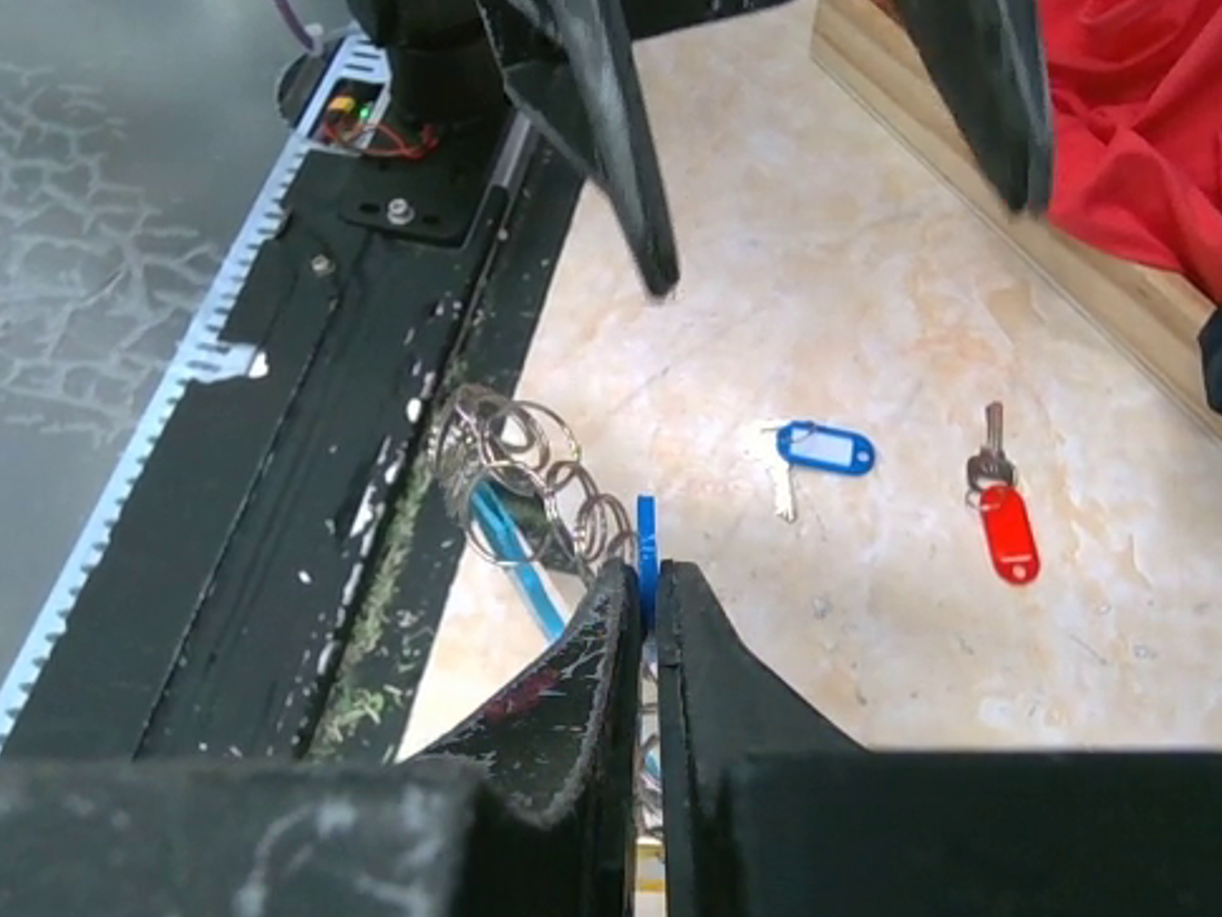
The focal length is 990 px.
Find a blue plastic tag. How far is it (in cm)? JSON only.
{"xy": [817, 447], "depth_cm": 47.8}
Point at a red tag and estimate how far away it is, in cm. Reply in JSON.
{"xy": [1001, 505], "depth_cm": 46.8}
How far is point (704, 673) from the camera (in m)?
0.102
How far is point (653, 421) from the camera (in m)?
0.486
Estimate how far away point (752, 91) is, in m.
0.591
